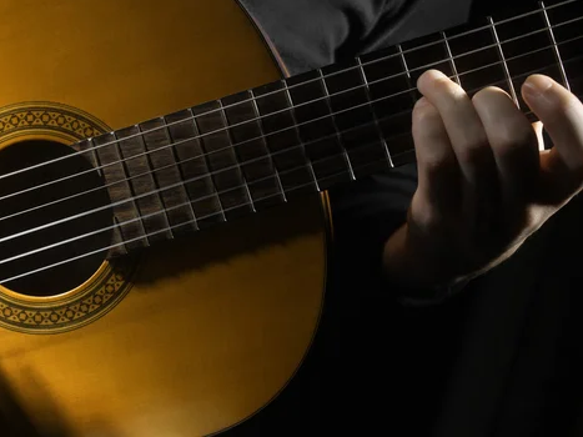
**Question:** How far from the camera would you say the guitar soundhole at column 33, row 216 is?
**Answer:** ~57.3 cm

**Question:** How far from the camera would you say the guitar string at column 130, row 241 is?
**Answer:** ~52.4 cm

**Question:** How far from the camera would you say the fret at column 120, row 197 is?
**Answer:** ~52.6 cm

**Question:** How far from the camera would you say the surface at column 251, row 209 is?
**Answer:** ~52.0 cm

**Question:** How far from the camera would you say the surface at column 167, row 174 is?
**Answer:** ~52.3 cm

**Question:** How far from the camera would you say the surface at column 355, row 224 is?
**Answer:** ~62.1 cm

